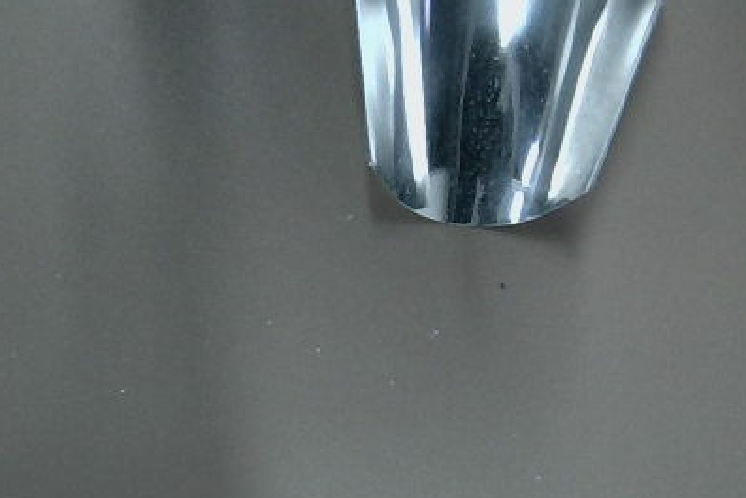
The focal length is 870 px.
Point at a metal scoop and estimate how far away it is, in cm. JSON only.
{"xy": [518, 59], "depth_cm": 26.5}
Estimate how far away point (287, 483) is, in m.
0.30
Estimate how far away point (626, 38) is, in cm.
25.8
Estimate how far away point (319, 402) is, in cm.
29.4
